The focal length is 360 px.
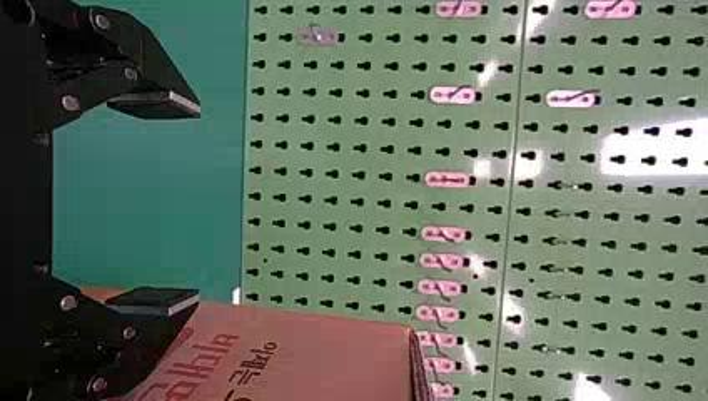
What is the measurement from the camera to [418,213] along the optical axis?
692mm

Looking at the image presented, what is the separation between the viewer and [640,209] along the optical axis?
2.109 ft

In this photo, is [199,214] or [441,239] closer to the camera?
[441,239]

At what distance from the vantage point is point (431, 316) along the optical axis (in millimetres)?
711

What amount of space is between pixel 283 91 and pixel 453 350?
618 mm

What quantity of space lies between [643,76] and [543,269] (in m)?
0.382

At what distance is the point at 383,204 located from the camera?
729 mm

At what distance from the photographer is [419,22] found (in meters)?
0.658

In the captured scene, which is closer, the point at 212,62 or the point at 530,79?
the point at 530,79

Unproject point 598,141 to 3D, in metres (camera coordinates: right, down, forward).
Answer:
(0.440, -0.111, 0.640)

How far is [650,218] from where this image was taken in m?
0.642

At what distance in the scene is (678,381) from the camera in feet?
2.177

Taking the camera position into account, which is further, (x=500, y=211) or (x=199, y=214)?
(x=199, y=214)

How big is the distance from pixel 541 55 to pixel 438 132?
0.732 ft

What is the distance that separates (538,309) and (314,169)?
0.507 metres

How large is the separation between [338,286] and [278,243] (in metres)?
0.150

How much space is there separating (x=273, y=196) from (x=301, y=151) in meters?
0.107

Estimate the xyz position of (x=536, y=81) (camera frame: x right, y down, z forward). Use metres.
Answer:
(0.330, -0.219, 0.642)

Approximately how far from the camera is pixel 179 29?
2.306ft

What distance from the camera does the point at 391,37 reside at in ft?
2.213

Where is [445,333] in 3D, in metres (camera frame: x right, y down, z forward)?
(0.182, 0.258, 0.711)
